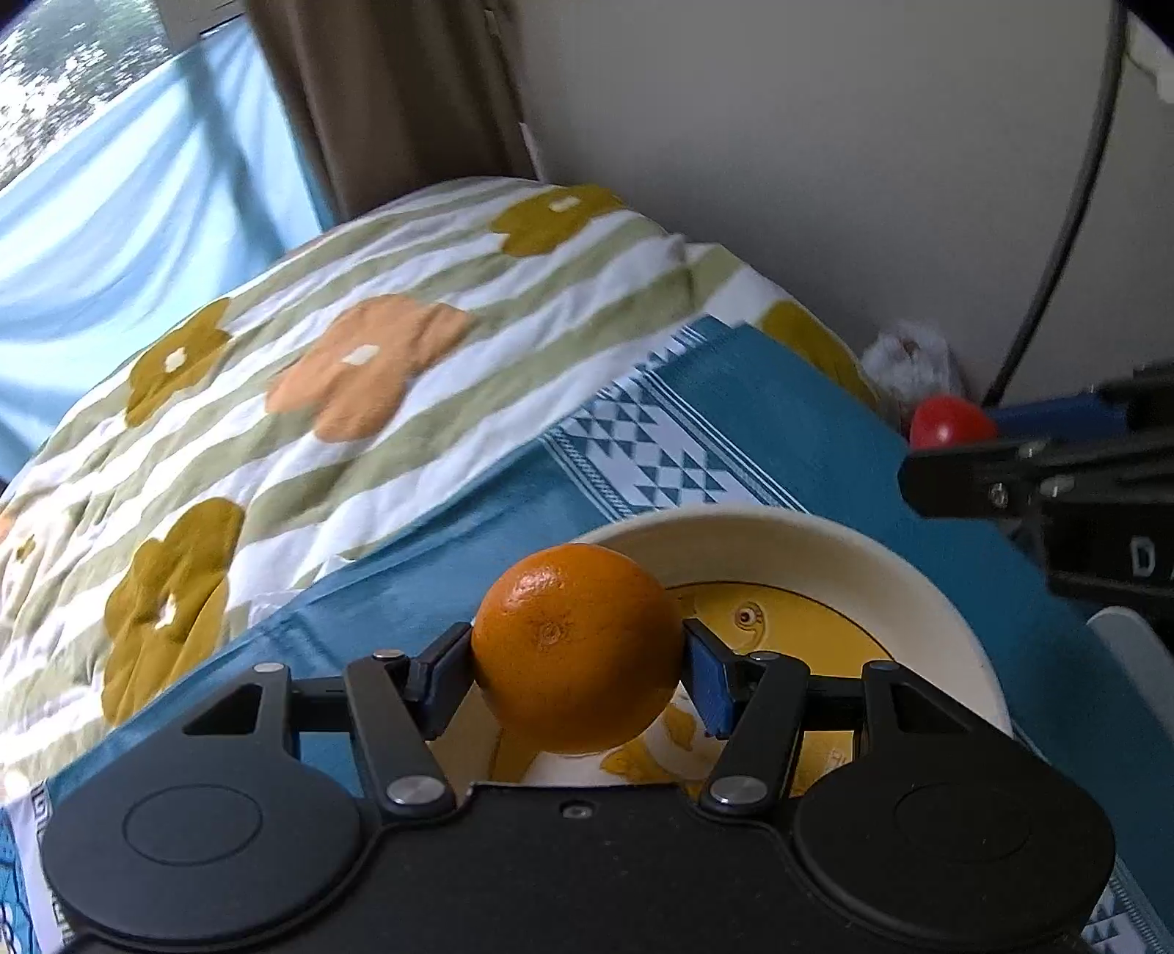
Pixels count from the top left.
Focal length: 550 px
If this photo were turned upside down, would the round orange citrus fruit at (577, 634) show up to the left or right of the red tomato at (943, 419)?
right

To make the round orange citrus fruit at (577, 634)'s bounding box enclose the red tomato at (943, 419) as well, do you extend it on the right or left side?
right

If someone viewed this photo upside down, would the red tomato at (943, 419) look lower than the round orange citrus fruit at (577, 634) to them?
yes

